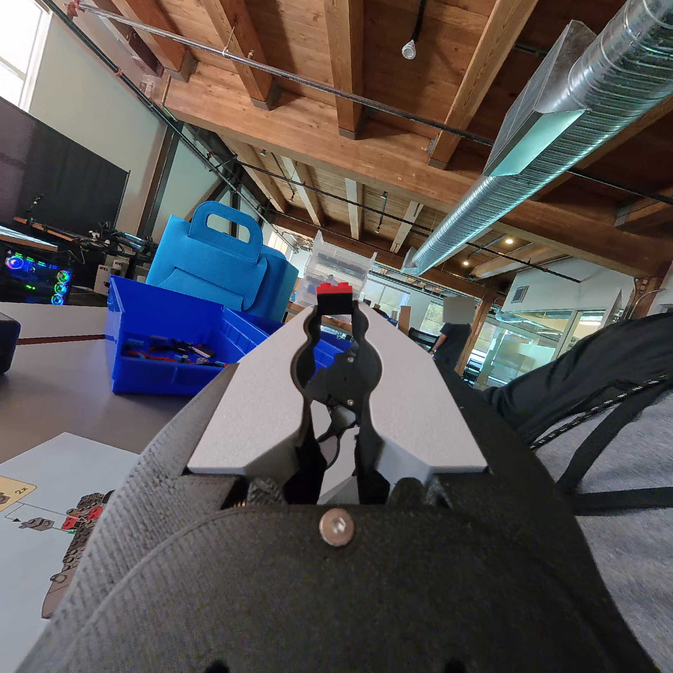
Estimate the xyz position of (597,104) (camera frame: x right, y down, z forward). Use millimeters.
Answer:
(1358, -1208, 1469)

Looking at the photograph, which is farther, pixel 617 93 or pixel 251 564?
pixel 617 93

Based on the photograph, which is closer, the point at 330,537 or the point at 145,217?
the point at 330,537

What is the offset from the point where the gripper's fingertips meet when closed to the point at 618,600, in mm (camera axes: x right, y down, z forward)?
(192, 196, 40)

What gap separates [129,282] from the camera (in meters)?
0.533

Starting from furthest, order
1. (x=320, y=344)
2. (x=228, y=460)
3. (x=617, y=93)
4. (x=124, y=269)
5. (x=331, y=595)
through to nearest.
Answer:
(x=124, y=269)
(x=617, y=93)
(x=320, y=344)
(x=228, y=460)
(x=331, y=595)

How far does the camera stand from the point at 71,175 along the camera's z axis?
3.381m

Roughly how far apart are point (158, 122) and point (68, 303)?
3.091 meters

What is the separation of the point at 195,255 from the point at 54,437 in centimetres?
54.1

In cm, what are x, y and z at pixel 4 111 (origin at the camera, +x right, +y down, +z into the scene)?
(-318.1, -215.0, 270.5)

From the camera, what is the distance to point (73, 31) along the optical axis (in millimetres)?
3028

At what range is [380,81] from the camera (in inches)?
118.94

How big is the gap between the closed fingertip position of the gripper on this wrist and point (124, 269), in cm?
516.3

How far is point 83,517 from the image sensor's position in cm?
18.9

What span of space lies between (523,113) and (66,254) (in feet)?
12.880

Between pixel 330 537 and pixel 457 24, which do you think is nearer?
pixel 330 537

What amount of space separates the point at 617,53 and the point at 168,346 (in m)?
2.136

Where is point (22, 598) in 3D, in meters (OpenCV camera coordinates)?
(-0.156, 0.130, 0.140)

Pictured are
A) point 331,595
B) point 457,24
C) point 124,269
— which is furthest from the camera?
point 124,269

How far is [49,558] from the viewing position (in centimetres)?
16.1

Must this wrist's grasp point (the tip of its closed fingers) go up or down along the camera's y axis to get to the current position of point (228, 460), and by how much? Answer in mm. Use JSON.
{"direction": "down", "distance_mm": 45}

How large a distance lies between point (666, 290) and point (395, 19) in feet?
13.866

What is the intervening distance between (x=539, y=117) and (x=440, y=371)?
221.3 cm

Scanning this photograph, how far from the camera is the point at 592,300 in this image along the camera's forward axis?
443.7cm

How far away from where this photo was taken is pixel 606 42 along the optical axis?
1278 mm

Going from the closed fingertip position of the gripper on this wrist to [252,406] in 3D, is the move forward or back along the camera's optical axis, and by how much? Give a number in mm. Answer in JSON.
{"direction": "back", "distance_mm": 74}

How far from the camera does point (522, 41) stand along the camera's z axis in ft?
7.133
